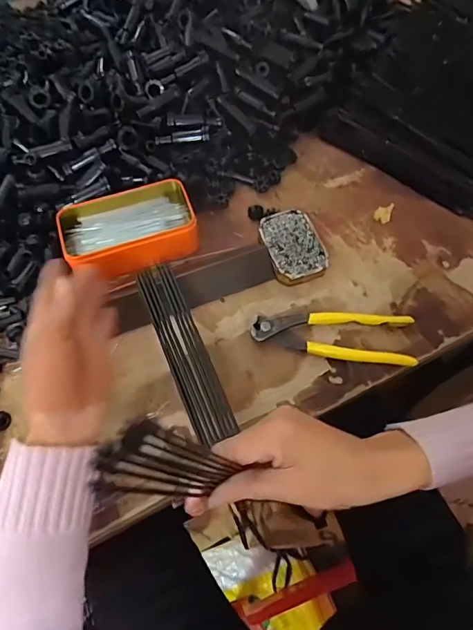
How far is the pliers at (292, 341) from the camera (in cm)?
44.0
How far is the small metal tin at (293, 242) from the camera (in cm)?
48.4
